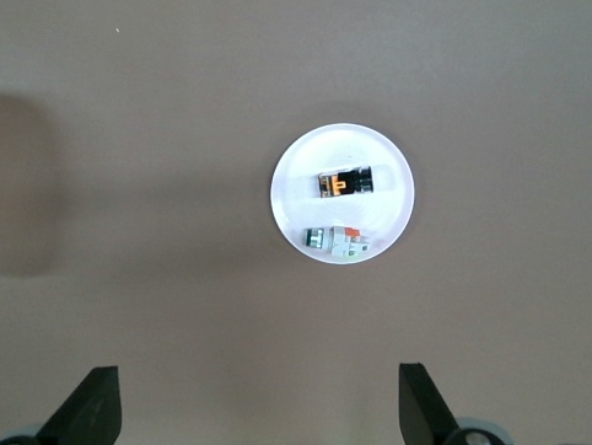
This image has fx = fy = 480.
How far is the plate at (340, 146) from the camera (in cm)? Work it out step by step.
Real size ~ 18.5 cm
Edge pixels: (292, 244), (392, 144)
Apparent size = sqrt((392 - 292)**2 + (244 - 144)**2) = 141 px
Depth = focal length * real size / apparent size = 480 * 18.5 / 141 = 63.0 cm
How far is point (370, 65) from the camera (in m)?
0.600
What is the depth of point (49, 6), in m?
0.604
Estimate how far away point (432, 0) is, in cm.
58.1
